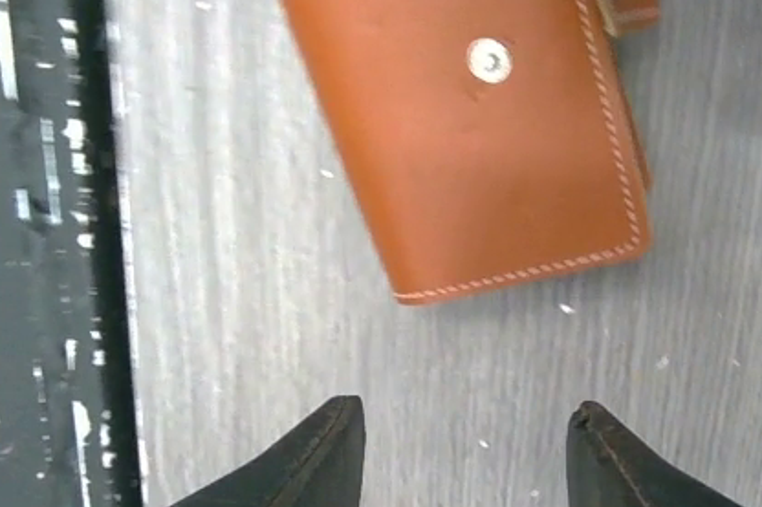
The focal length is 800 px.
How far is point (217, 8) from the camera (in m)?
0.205
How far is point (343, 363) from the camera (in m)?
0.235
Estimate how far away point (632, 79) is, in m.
0.209
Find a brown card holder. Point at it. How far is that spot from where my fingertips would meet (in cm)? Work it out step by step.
Where the fingertips would meet: pixel (459, 417), depth ~ 14.9 cm
Brown card holder: pixel (460, 0), depth ~ 17.1 cm
Ahead = object depth - fingertip depth = 17.1 - 14.9 = 2.2 cm
Right of the fingertips ~ 0.0 cm
Down from the fingertips ~ -8.7 cm
Distance = sqrt(ahead**2 + right**2 + down**2) = sqrt(2.2**2 + 0.0**2 + (-8.7)**2) = 9.0 cm
